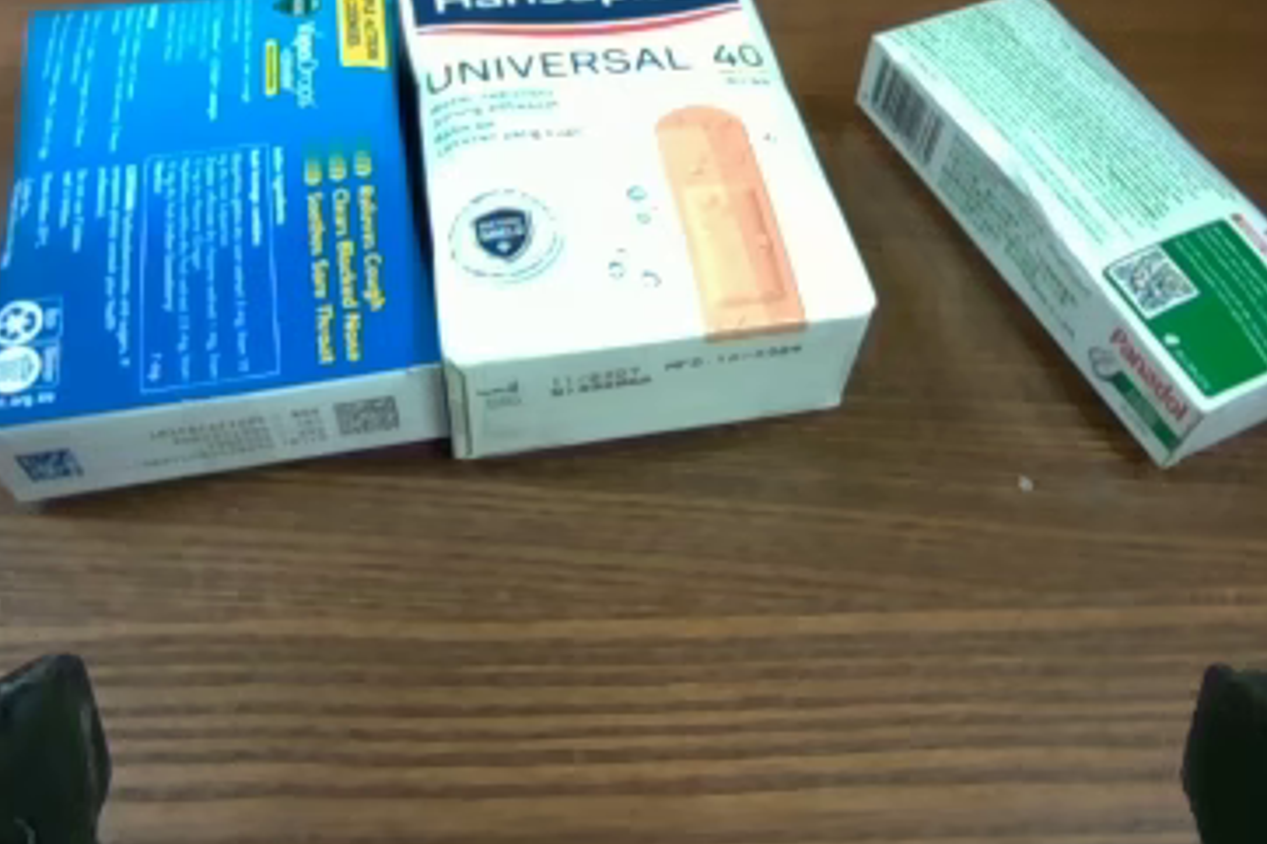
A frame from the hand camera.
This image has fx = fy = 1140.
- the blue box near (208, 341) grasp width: 8 centimeters
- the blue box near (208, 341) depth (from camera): 20 centimeters
